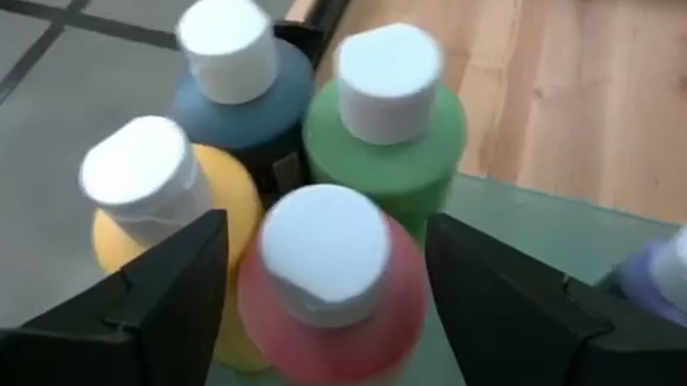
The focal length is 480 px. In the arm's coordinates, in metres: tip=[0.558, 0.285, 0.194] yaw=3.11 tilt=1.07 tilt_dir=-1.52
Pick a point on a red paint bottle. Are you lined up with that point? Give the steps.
Red paint bottle: pixel (330, 289)
Where the gripper would land, going straight down: (330, 244)
Offset right in the picture ~ -0.001 m
Offset up in the picture ~ -0.014 m
Picture right, in the arm's axes = (cos(yaw), sin(yaw)) = (cos(3.11), sin(3.11)) = (-1.000, 0.032)
Picture up, in the arm's axes = (-sin(yaw), cos(yaw)) = (-0.032, -1.000)
Move = offset right * picture right + offset up * picture up = -0.001 * (-1.000, 0.032) + (-0.014) * (-0.032, -1.000) = (0.001, 0.014) m
Goal = tip + move = (0.558, 0.285) + (0.001, 0.014) = (0.559, 0.299) m
Length of the move = sqrt(0.001**2 + 0.014**2) = 0.014 m
Lined up (within 0.02 m)? 0.014 < 0.02, so yes
